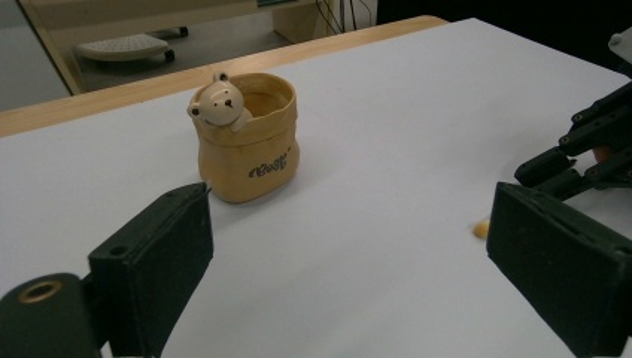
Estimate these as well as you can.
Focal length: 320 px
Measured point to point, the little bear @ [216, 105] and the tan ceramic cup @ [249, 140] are 0.037 m apart.
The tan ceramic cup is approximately 0.071 m in width.
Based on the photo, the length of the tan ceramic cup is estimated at 0.103 m.
